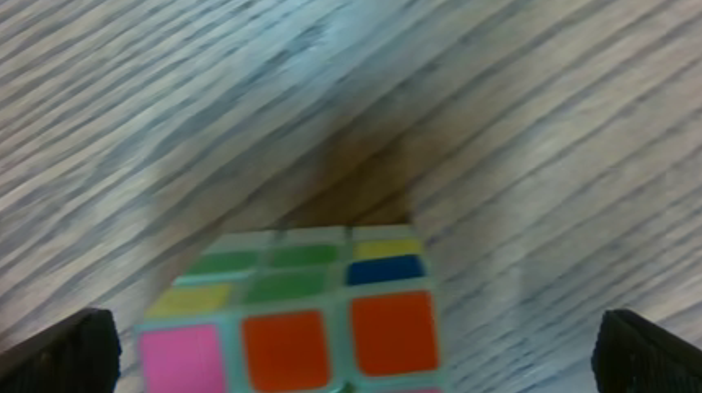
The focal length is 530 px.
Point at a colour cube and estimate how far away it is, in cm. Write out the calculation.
Location: (289, 335)
Endpoints: (137, 334), (438, 334)
Size in pixels = 438 − 137 = 301 px
Physical size ≈ 5.4 cm
Depth = focal length × physical size / size in pixels = 530 × 5.4 / 301 = 9.5 cm
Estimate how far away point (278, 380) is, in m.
0.094
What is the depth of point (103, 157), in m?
0.148
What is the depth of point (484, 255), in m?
0.150
